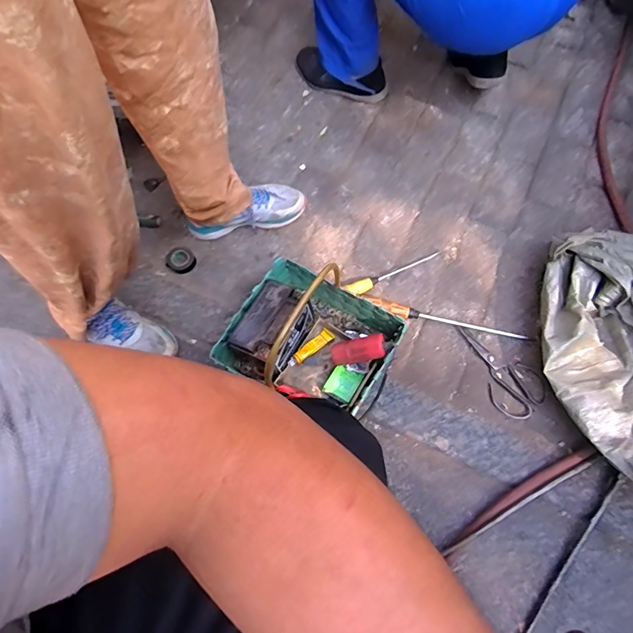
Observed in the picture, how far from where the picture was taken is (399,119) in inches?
40.33

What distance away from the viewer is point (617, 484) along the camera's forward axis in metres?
0.704

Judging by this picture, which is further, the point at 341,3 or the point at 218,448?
the point at 341,3

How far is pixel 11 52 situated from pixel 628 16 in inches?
59.30

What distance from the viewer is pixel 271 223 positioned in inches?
36.06

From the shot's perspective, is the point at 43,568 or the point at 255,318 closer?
the point at 43,568

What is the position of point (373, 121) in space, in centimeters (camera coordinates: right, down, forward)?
(14.5, -49.8, 102.9)

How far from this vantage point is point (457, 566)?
0.669m

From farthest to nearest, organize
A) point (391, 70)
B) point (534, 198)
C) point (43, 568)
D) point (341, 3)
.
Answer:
point (391, 70)
point (534, 198)
point (341, 3)
point (43, 568)

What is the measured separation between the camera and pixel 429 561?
189 millimetres

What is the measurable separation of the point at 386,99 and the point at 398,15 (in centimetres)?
33.6

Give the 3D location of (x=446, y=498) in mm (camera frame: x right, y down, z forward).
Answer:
(228, 319, 708)

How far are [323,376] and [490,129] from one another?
0.757m

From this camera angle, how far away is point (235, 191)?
0.814 metres

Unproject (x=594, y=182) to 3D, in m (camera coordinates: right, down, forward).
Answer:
(0.645, -0.311, 0.936)

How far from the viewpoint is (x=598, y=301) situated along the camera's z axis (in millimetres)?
746

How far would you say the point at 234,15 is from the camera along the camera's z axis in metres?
1.209

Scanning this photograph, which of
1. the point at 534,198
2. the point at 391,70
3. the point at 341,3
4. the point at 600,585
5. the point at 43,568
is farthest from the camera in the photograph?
the point at 391,70

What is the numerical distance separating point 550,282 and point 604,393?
21.9cm

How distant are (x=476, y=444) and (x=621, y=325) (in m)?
0.343

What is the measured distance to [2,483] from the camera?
0.124 metres

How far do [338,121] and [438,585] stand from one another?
1051 millimetres

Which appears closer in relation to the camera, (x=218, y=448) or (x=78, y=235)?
(x=218, y=448)
